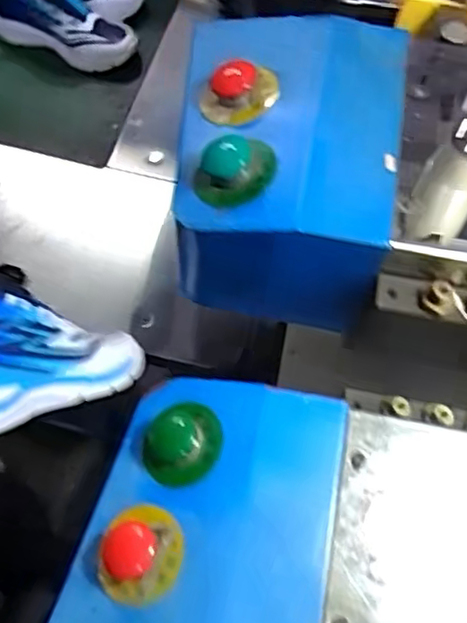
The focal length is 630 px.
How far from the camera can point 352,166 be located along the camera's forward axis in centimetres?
41.5

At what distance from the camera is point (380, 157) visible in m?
0.417

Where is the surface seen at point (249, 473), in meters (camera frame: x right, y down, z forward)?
(0.010, 0.107, 0.417)

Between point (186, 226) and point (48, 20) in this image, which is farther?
point (48, 20)

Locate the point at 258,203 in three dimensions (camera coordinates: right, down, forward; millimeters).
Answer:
(16, -71, 413)

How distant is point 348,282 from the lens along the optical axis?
1.456 ft

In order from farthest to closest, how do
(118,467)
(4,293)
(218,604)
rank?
(4,293), (118,467), (218,604)

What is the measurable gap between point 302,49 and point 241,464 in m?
0.311

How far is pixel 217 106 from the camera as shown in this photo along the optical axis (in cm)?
45.5

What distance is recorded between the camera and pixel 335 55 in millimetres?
463

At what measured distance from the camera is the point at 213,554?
39.7cm

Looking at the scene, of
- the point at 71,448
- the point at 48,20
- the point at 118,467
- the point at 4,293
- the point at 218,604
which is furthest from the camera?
the point at 71,448

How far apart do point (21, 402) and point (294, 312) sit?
0.219m

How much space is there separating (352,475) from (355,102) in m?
0.259

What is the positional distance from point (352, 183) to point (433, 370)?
33.1 centimetres

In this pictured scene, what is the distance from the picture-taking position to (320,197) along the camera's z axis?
1.340ft

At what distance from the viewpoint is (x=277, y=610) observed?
37.8 centimetres

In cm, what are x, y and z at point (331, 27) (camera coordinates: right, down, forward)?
(7.5, -21.8, 47.4)

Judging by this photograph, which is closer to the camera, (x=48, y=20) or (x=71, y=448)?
(x=48, y=20)

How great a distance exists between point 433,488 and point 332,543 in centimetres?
7.7

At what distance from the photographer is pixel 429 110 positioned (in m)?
0.719

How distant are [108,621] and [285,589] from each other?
111 mm

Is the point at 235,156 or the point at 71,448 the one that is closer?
the point at 235,156
